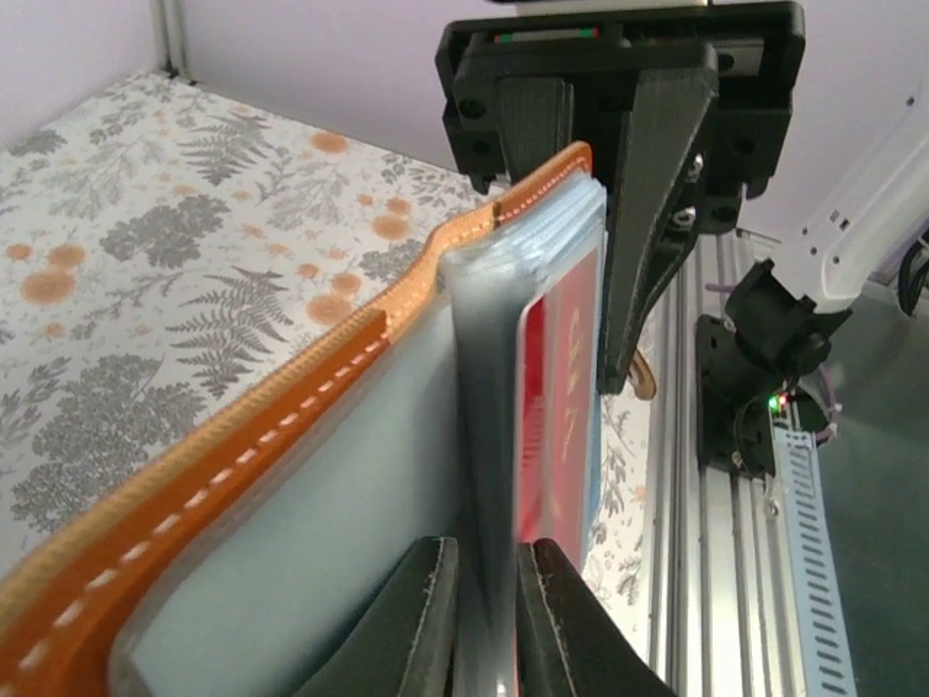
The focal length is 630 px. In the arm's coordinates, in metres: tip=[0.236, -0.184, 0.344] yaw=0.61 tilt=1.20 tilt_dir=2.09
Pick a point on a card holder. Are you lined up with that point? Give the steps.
Card holder: pixel (357, 405)
Spot straight below the gripper: below the image
Error right in the image: about -0.022 m
Error up in the image: about 0.007 m
Image right, in the arm's axes = (cos(yaw), sin(yaw)) = (cos(0.61), sin(0.61)) = (0.820, 0.573)
Image up, in the arm's axes = (-sin(yaw), cos(yaw)) = (-0.573, 0.820)
Move = error right * image right + error up * image up = -0.022 * (0.820, 0.573) + 0.007 * (-0.573, 0.820) = (-0.022, -0.007) m
Goal = tip + move = (0.236, -0.184) + (-0.022, -0.007) = (0.214, -0.191) m
Length of the move = sqrt((-0.022)^2 + (-0.007)^2) = 0.023 m
Lined up (within 0.02 m)? 0.023 >= 0.02, so no
